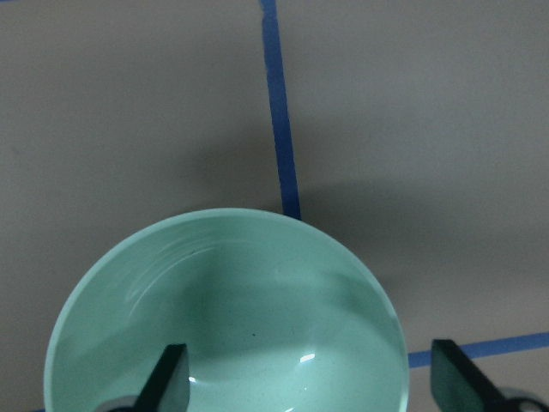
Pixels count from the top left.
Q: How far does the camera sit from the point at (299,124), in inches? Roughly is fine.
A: 9 in
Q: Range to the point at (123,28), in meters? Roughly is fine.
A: 0.20 m
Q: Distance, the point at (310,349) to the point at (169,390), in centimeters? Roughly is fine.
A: 12 cm
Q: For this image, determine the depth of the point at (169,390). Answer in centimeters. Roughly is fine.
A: 12 cm
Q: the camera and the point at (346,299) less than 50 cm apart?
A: yes
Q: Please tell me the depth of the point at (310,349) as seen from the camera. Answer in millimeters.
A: 222 mm
